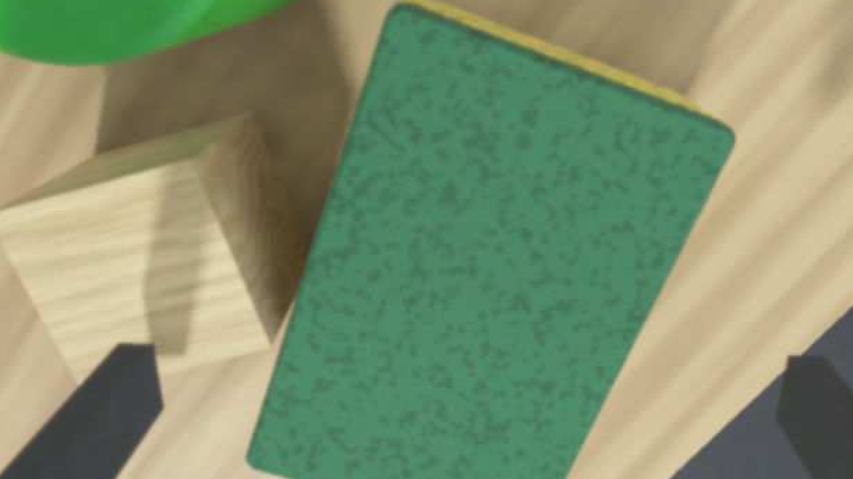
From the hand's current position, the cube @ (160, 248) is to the left.
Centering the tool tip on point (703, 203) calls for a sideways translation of 0.038 m to the right.
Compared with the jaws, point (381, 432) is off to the left.
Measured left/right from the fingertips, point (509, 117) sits 0.006 m to the right.
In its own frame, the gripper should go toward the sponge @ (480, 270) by 0.001 m to the right and 0.015 m up.
